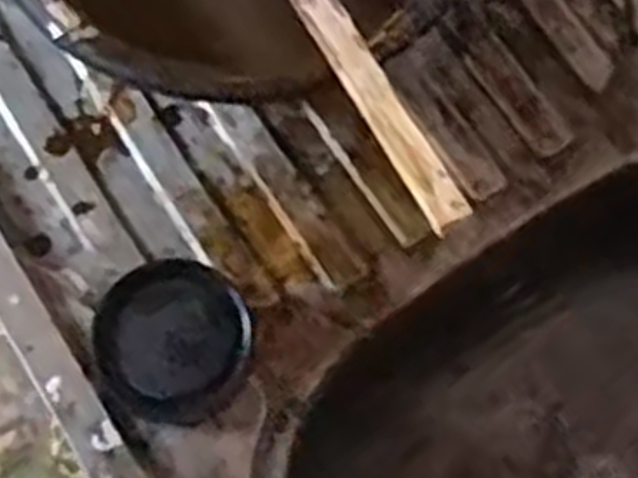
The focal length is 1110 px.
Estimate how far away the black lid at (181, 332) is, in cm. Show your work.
Endpoints: (173, 258), (173, 426)
Real span ≈ 7.1 cm
Span in the image = 426 - 258 = 168 px
Distance from the camera = focal length * real span / span in the image = 1110 * 7.1 / 168 = 46.9 cm
